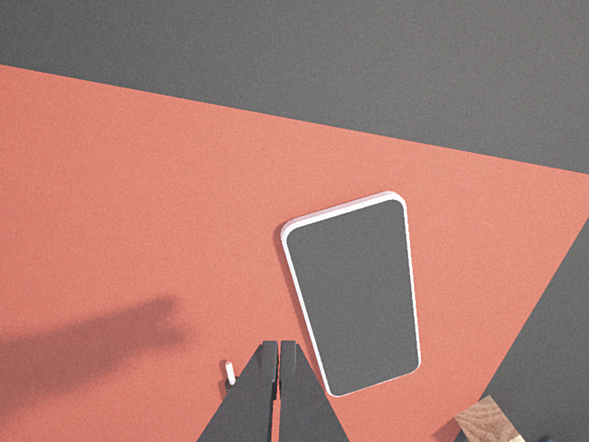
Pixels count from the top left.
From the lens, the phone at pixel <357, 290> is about 21 cm away.
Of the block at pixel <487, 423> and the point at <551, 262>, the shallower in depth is the point at <551, 262>.
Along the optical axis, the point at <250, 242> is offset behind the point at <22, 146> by 4 cm.
